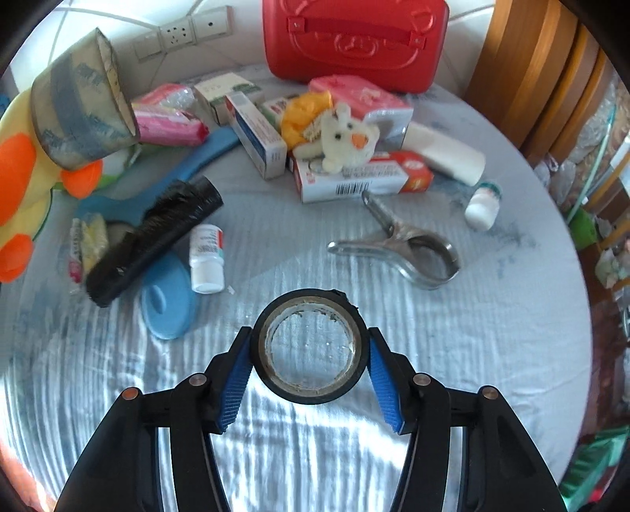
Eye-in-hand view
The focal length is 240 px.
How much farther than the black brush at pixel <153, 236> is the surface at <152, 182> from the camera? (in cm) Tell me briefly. Around 7.1 centimetres deeper.
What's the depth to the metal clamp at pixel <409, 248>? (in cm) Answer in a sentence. It's about 18.2 centimetres away.
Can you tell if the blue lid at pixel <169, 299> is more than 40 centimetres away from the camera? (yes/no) no
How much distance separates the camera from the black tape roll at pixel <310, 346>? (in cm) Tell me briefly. Approximately 16.7 centimetres.
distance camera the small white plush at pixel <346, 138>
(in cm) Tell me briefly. 18.2 centimetres.
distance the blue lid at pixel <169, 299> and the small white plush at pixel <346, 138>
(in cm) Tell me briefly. Best guess: 19.9 centimetres.
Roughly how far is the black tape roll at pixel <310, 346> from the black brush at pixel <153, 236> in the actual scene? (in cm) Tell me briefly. About 15.1 centimetres, straight-line.
